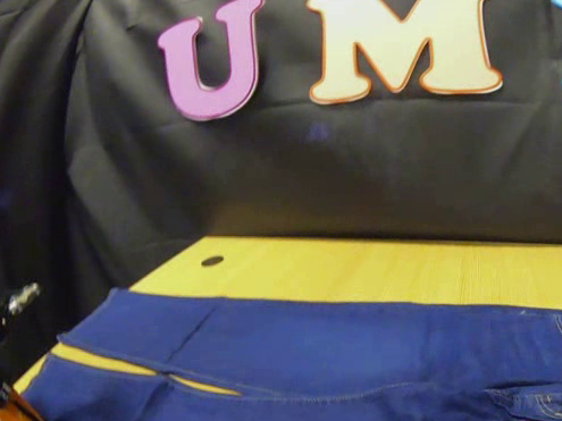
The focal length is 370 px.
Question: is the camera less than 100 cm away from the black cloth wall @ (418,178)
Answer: yes

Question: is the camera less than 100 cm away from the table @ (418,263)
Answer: yes

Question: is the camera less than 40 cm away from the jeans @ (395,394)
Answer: yes

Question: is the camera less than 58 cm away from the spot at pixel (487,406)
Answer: yes

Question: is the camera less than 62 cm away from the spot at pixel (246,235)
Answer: no

